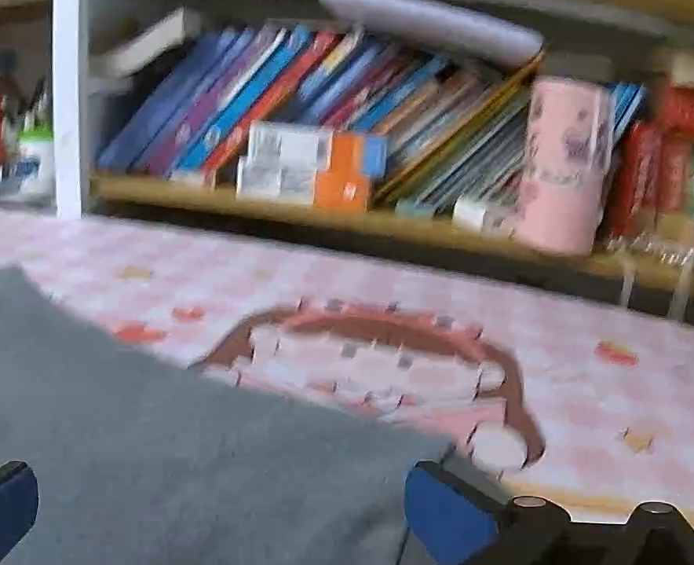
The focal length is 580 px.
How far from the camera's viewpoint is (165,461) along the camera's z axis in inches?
8.70

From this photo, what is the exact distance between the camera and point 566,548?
8.0cm

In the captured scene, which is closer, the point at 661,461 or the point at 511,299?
the point at 661,461

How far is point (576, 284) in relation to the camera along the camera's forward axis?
2.004 ft

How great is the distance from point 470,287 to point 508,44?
0.230 meters

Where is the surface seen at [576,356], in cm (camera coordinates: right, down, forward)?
(17.6, 5.2, 41.9)

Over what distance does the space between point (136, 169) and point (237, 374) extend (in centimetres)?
47.4

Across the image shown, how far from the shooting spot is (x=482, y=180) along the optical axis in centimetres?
62.6

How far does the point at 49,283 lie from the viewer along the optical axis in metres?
0.436

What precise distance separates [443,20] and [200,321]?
348mm

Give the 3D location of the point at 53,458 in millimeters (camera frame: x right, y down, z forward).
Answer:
(-120, 73, 213)

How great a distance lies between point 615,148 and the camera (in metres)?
0.590

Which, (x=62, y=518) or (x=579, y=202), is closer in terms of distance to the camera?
(x=62, y=518)

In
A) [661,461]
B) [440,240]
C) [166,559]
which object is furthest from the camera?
[440,240]

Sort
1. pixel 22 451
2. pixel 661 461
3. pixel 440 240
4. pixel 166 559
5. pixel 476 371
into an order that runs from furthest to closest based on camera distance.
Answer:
pixel 440 240 > pixel 476 371 > pixel 661 461 > pixel 22 451 > pixel 166 559

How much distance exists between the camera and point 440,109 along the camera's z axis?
621 mm

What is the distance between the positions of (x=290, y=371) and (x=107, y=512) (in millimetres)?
165

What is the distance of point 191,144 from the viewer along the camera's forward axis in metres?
0.686

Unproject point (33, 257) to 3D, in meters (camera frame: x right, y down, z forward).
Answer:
(-0.289, -0.027, 0.490)

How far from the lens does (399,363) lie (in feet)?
1.214

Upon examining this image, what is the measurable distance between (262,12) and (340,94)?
0.184 metres

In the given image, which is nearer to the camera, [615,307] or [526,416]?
[526,416]

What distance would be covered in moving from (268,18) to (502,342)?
0.520 m
